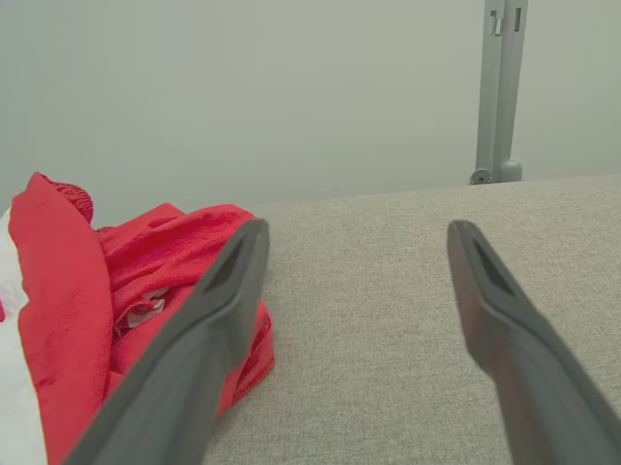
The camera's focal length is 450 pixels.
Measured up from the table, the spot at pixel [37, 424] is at 49 millimetres.
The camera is 230 millimetres above the table.
